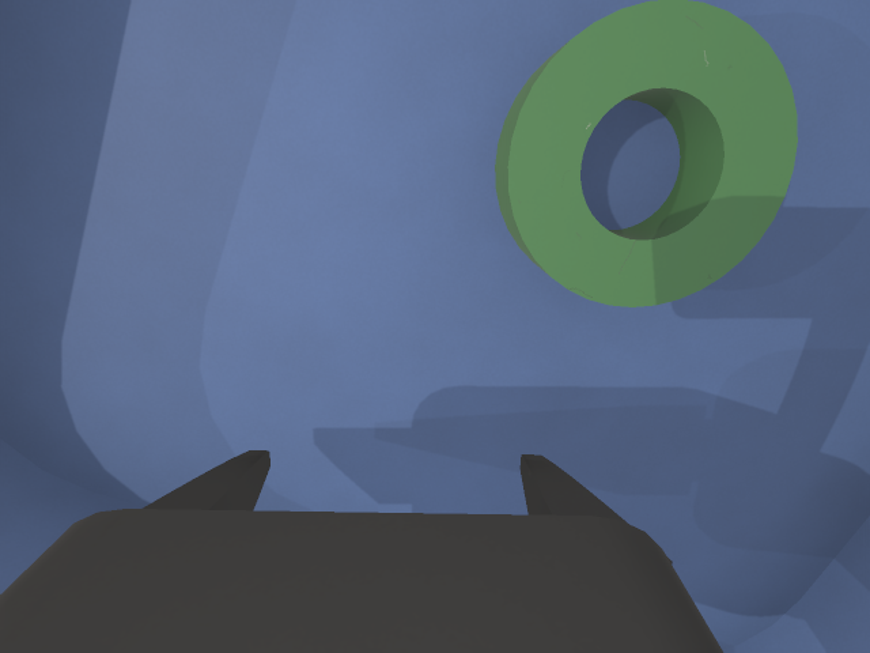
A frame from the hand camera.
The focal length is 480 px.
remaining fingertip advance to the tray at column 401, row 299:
0.8 in.
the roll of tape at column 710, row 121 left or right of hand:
Right.
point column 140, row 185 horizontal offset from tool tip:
Left by 2.5 in.
